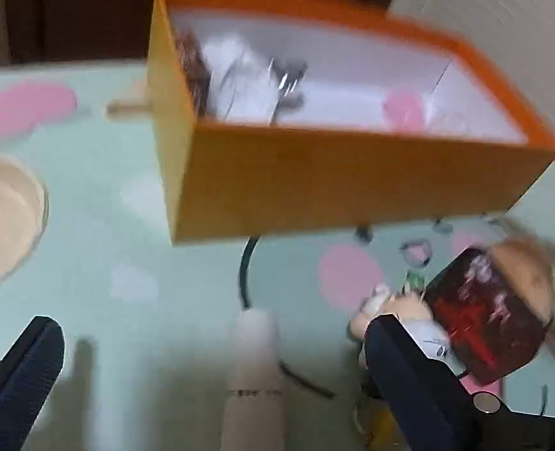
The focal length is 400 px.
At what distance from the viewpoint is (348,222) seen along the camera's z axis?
0.636 feet

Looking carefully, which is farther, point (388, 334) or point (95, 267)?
point (95, 267)

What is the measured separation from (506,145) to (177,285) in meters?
0.17

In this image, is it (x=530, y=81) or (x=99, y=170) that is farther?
(x=530, y=81)

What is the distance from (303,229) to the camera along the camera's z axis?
0.612ft

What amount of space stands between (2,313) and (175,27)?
169 millimetres

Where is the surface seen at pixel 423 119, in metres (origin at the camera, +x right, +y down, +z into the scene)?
(0.109, -0.075, 0.270)

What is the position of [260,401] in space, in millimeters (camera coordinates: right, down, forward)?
(-4, 57, 120)

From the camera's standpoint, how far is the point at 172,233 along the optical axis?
0.523 ft

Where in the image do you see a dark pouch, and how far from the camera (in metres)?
[487, 319], 0.149 metres

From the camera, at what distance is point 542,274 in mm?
180

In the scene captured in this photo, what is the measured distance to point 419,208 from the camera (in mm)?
205

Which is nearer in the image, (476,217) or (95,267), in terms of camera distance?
(95,267)

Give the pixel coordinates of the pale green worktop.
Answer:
(99,287)

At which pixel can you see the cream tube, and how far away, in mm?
[249,429], 115 mm

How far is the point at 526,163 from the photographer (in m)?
0.20

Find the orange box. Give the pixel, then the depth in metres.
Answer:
(317,184), 0.159 metres

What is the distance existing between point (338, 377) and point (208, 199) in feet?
0.28

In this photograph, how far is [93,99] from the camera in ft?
0.67

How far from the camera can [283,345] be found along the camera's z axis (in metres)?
0.15
